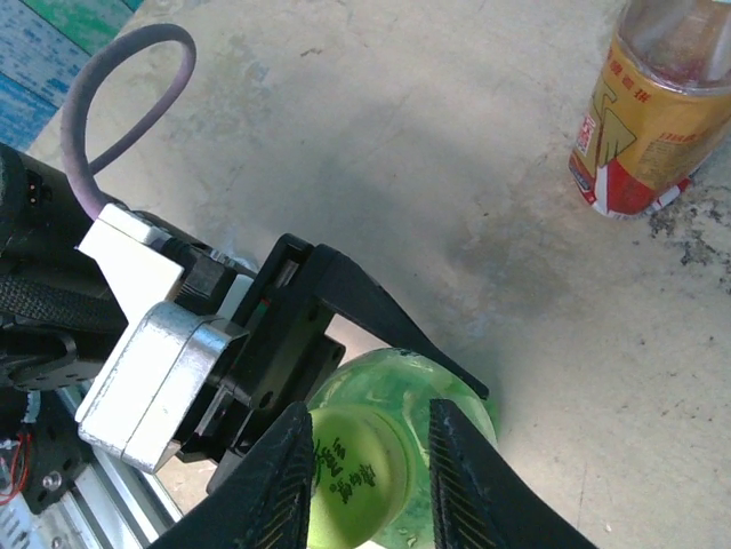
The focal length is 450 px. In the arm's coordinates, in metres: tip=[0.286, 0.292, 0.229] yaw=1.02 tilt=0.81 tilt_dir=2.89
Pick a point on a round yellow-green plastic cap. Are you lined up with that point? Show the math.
Round yellow-green plastic cap: at (360, 469)
Where the gripper would land, going straight down: (383, 422)
Offset right in the image ~ -0.004 m
Offset up in the image ~ -0.009 m
Image right, in the arm's axes = (cos(yaw), sin(yaw)) = (cos(1.02), sin(1.02)) = (0.523, 0.852)
Image up, in the arm's axes = (-sin(yaw), cos(yaw)) = (-0.852, 0.523)
Move = offset right * image right + offset up * image up = -0.004 * (0.523, 0.852) + (-0.009) * (-0.852, 0.523) = (0.006, -0.008) m
Goal = tip + move = (0.286, 0.292) + (0.006, -0.008) = (0.292, 0.284) m
Length of the move = sqrt(0.006**2 + (-0.008)**2) = 0.010 m
Lined up (within 0.02 m)? 0.010 < 0.02, so yes
